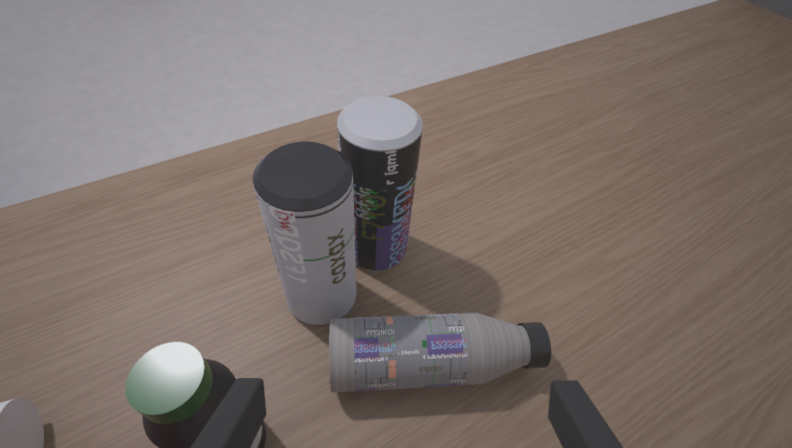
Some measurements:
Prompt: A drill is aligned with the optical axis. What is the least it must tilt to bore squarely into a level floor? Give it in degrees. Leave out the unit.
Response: 40

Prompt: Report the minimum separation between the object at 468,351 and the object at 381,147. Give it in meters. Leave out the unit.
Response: 0.05

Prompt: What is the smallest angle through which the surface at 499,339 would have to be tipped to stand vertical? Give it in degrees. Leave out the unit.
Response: 68

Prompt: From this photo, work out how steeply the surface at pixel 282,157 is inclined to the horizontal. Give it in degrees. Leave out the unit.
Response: 0

